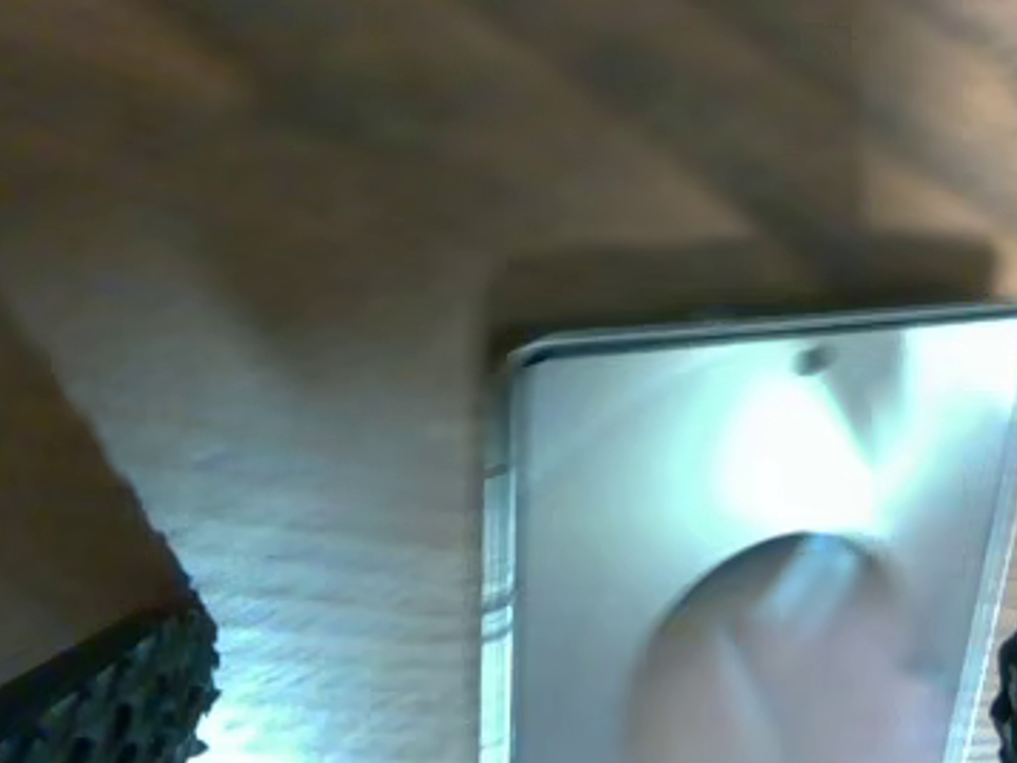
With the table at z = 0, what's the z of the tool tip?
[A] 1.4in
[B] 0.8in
B
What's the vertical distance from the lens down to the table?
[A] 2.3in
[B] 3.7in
B
